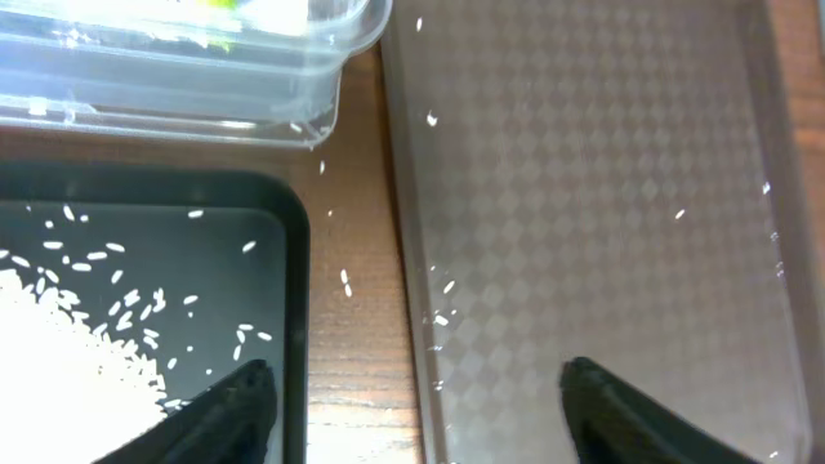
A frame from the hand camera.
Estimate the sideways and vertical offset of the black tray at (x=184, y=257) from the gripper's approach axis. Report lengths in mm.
left by 109 millimetres, then down by 25 millimetres
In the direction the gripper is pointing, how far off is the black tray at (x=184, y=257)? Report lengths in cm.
10.1 centimetres
